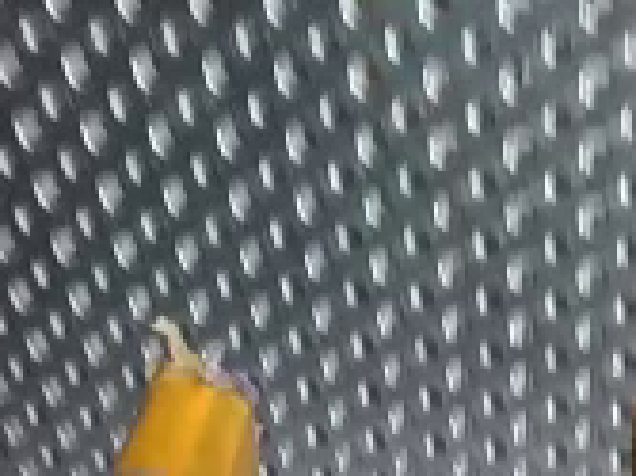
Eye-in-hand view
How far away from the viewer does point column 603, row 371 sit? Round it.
34 cm

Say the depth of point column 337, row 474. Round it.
39 cm

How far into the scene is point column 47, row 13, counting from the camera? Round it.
31 cm

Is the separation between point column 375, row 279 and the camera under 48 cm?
yep

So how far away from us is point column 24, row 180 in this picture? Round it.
35 cm

